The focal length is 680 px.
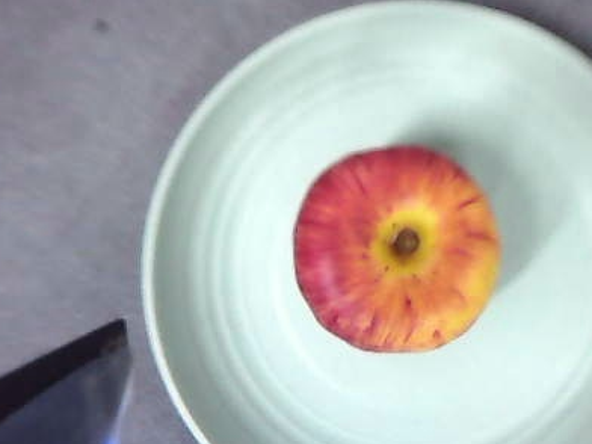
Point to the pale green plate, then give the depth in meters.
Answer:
(259, 150), 0.273 meters

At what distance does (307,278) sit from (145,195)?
0.348ft

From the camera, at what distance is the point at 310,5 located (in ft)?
0.92

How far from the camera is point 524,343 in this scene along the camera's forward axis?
262 millimetres

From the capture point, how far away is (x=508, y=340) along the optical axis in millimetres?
263

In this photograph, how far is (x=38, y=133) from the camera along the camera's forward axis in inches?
11.81

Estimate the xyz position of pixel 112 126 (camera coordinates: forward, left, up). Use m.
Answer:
(0.295, 0.076, 0.040)

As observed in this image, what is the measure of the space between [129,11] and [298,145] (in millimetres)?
91

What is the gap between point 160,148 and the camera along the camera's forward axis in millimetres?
292

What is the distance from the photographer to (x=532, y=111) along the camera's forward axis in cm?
25.5

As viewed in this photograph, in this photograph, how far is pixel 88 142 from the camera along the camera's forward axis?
0.30 metres

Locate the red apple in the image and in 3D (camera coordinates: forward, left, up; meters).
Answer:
(397, 246), at (0.205, -0.031, -0.008)

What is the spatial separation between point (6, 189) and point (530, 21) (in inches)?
8.96

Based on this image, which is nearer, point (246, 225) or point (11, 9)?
point (246, 225)

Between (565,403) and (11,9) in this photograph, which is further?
(11,9)

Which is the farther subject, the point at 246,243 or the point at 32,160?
the point at 32,160

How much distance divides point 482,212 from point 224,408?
13.0 centimetres

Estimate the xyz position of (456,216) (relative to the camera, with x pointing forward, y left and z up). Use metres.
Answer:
(0.204, -0.049, 0.002)

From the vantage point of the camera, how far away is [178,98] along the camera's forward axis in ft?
0.95
